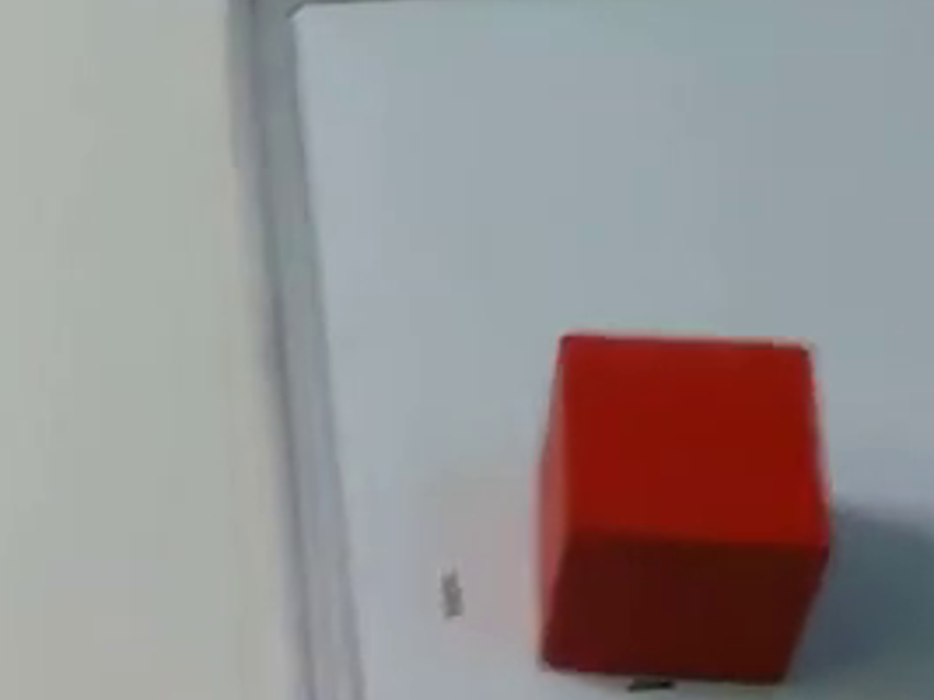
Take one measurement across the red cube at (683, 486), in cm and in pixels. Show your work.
Real size ≈ 6.8 cm
Opposite edges: (683, 341), (683, 677)
Size in pixels = 677 - 341 = 336 px
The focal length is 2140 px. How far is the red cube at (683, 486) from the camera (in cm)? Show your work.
Distance = focal length × real size / size in pixels = 2140 × 6.8 / 336 = 43.3 cm
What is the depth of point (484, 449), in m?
0.478
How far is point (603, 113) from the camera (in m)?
0.549
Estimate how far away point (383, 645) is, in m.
0.445
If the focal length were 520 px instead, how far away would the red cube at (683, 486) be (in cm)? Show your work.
Distance = focal length × real size / size in pixels = 520 × 6.8 / 336 = 10.5 cm
